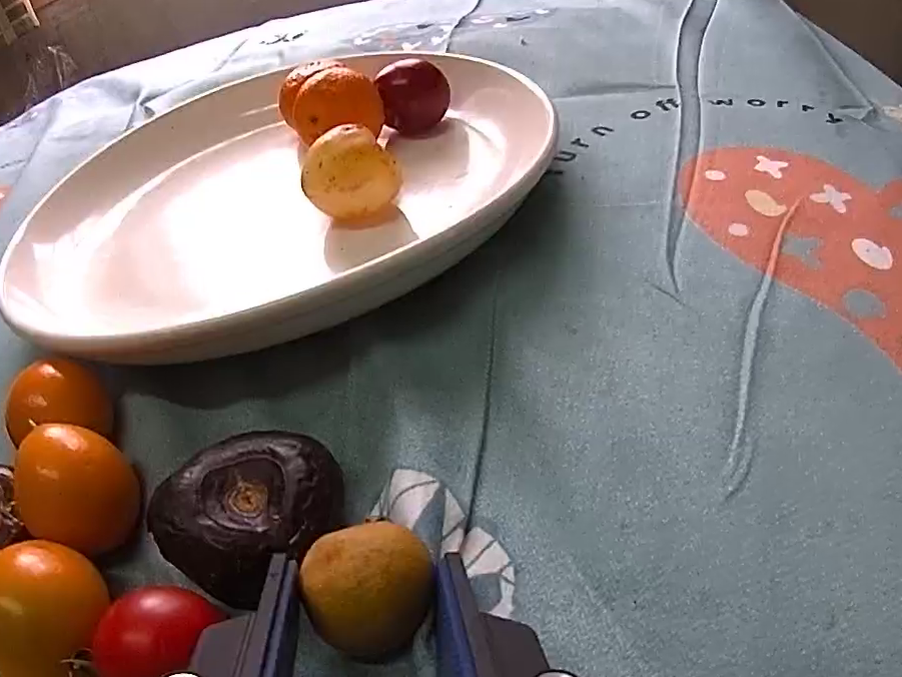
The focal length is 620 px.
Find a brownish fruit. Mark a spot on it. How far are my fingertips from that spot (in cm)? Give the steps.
Where the fingertips would meet: pixel (377, 587), depth ≈ 12.9 cm
Brownish fruit: pixel (365, 587), depth ≈ 11.1 cm
Ahead = object depth - fingertip depth = 11.1 - 12.9 = -1.8 cm
Right of the fingertips ≈ -0.2 cm
Down from the fingertips ≈ -0.5 cm
Distance = √(ahead² + right² + down²) = √((-1.8)² + (-0.2)² + (-0.5)²) = 1.9 cm
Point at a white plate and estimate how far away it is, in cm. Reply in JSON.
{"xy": [139, 264], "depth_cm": 25.9}
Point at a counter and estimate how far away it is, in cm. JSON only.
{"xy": [731, 564], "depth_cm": 11.3}
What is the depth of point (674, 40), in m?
0.300
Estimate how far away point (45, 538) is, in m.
0.149
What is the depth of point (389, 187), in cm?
22.2
